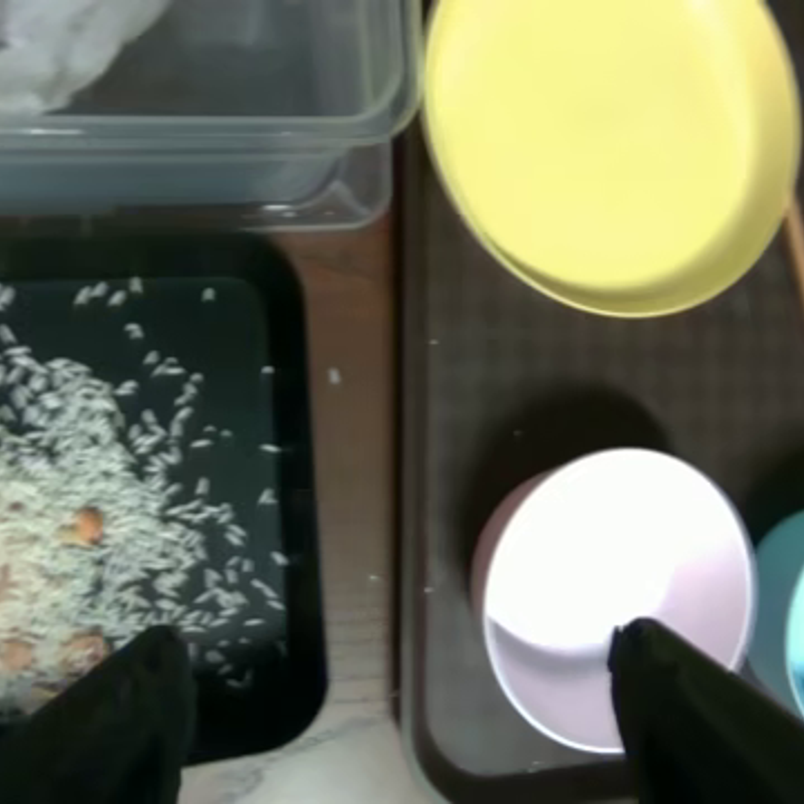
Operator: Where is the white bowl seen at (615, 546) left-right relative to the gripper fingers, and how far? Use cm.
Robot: 10.0 cm to the right, more or less.
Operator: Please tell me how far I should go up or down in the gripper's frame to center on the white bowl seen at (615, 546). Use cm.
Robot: It's 13.0 cm down.
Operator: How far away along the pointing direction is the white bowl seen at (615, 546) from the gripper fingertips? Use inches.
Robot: Looks like 7.7 in.
